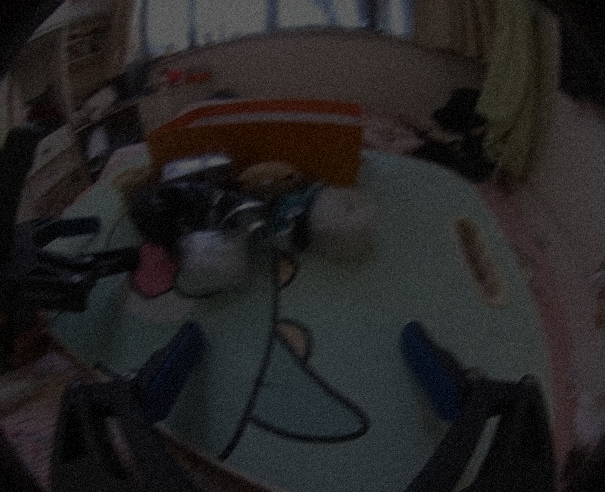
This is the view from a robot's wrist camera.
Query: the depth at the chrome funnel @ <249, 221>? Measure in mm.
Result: 138
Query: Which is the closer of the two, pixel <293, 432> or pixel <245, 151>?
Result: pixel <293, 432>
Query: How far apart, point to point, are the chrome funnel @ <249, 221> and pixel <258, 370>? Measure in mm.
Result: 85
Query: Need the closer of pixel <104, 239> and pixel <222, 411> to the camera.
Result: pixel <222, 411>
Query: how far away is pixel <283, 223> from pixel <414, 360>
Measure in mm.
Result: 113
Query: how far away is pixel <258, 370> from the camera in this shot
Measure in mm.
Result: 108
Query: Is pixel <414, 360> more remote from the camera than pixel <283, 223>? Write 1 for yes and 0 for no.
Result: 0
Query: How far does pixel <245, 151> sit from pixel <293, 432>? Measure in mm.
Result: 218
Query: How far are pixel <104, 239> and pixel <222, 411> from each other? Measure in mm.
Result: 208
